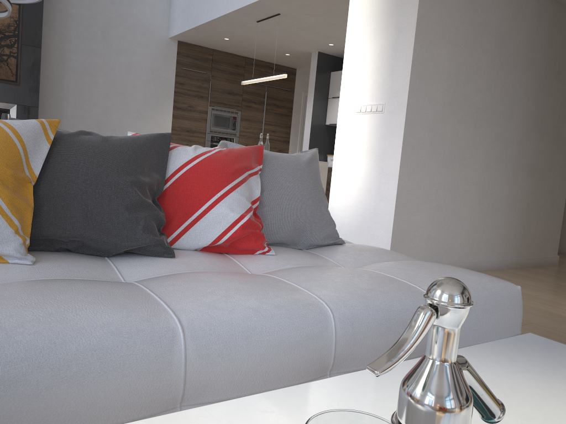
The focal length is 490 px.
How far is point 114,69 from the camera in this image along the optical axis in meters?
6.96

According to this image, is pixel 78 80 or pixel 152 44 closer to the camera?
pixel 78 80

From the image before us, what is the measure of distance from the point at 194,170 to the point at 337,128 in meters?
2.62

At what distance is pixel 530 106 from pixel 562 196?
1.15 metres

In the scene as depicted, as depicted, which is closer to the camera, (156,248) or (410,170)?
(156,248)

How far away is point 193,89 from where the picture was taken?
7.67 metres

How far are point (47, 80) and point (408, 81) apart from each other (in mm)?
5056

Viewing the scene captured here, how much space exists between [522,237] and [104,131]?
5537 mm

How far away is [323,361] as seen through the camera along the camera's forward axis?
1.24 meters

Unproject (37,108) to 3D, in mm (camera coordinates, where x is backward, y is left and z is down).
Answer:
(-6189, 3095, -1309)

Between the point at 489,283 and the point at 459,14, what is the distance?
9.08 ft

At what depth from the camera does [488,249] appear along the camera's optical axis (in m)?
4.39

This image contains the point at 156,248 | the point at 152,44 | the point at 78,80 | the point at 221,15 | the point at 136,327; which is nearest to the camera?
the point at 136,327

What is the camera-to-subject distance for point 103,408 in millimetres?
922

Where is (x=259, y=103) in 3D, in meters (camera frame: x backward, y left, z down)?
(-8.38, 0.40, -1.86)

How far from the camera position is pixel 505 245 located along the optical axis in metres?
4.54

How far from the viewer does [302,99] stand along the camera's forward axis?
8.87 metres

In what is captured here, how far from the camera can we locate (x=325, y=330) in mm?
1235

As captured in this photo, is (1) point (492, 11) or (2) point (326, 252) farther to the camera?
(1) point (492, 11)

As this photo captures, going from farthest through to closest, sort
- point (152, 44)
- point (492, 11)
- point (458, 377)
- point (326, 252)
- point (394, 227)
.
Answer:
1. point (152, 44)
2. point (492, 11)
3. point (394, 227)
4. point (326, 252)
5. point (458, 377)

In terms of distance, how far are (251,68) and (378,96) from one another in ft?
15.9

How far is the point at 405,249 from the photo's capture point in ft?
12.3

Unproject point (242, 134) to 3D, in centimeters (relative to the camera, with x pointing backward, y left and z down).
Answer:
(-827, 69, -130)
